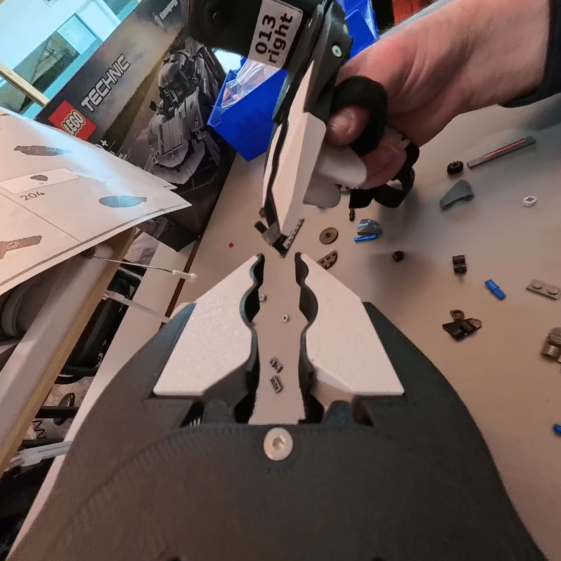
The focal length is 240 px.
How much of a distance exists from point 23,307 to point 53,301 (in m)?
0.016

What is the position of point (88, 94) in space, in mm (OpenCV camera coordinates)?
(-270, -261, 331)

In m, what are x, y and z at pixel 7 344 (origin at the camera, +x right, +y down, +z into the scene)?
(-0.194, 0.046, 0.167)

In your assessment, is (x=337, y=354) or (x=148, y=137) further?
(x=148, y=137)

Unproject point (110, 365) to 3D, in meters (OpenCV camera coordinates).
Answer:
(-0.326, 0.162, 0.451)

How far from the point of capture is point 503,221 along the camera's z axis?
0.198 m

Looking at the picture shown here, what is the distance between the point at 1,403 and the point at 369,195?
323 millimetres

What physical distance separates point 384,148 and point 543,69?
114 mm

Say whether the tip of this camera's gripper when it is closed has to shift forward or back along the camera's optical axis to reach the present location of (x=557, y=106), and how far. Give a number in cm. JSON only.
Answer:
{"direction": "forward", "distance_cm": 6.3}

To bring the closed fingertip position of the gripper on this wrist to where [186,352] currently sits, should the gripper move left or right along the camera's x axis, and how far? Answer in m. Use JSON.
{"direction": "left", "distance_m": 0.030}

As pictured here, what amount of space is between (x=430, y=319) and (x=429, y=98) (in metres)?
0.167

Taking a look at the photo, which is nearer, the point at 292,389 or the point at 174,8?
the point at 292,389

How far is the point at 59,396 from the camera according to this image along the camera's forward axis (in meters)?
2.048

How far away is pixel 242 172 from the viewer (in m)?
0.503

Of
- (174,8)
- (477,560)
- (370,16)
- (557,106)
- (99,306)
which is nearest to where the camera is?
(477,560)

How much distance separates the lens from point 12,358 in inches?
6.50

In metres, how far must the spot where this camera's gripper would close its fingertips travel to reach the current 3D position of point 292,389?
0.149

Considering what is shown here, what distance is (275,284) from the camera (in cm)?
30.9

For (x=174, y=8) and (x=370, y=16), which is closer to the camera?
(x=370, y=16)

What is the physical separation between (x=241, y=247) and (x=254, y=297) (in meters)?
0.293

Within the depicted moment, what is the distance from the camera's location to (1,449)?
6.42 inches

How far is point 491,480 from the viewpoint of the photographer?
0.155 feet

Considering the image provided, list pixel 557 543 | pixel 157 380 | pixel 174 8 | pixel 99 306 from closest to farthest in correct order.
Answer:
pixel 157 380 < pixel 557 543 < pixel 174 8 < pixel 99 306

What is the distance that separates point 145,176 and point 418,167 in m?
0.322

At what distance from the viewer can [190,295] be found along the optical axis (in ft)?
1.328

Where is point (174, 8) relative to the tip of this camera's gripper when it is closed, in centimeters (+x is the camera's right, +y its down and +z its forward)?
(-19.5, -48.7, 28.2)

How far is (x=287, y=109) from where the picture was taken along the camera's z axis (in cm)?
17.5
